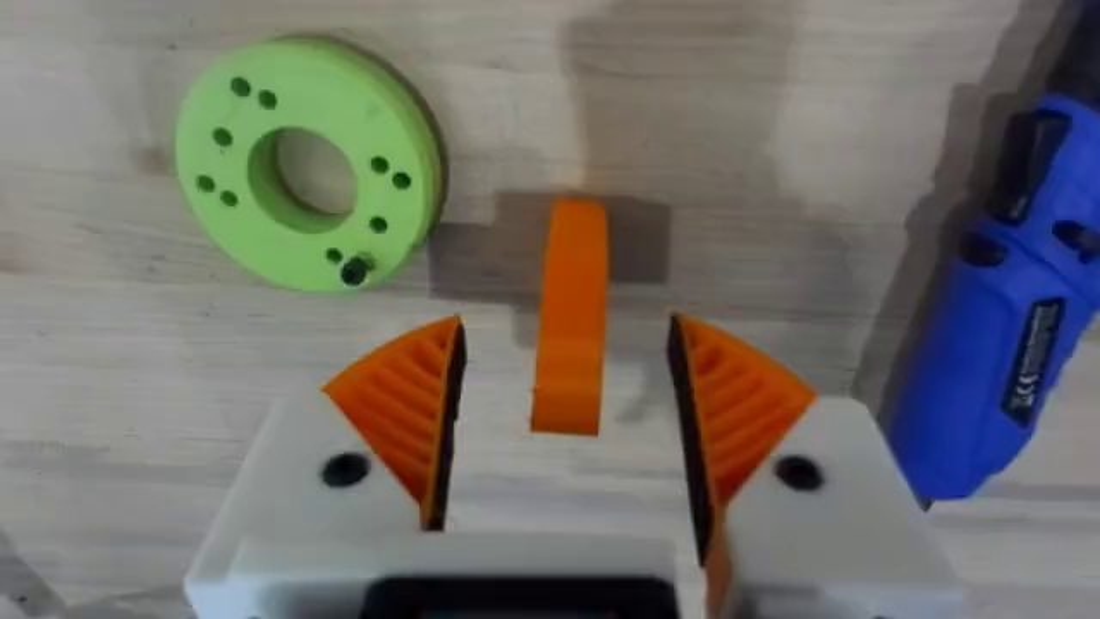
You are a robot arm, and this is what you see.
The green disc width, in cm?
Approximately 9.0 cm.
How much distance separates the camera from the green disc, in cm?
Approximately 20.0 cm.
